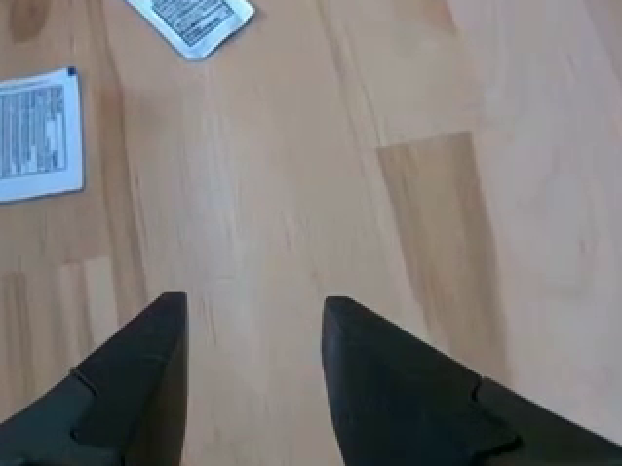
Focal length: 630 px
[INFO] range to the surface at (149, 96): 22.4 centimeters
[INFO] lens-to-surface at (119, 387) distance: 6.9 centimeters
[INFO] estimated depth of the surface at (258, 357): 19.8 centimeters
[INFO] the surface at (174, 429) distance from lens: 8.6 centimeters
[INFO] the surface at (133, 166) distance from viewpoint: 21.6 centimeters
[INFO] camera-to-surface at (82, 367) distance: 7.3 centimeters
